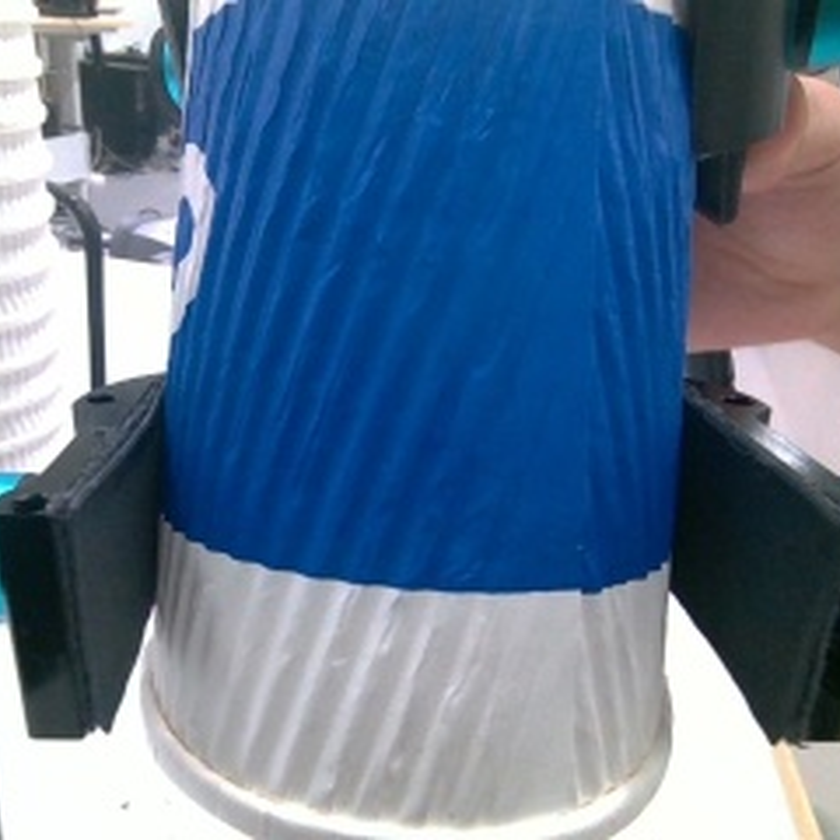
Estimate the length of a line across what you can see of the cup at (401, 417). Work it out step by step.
True size ≈ 5.5 cm
Opposite edges: (171, 406), (681, 431)
Size in pixels = √((681 - 171)² + (431 - 406)²) = 511 px
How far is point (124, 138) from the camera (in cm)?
387.7
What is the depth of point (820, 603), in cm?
7.0
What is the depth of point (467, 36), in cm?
6.3
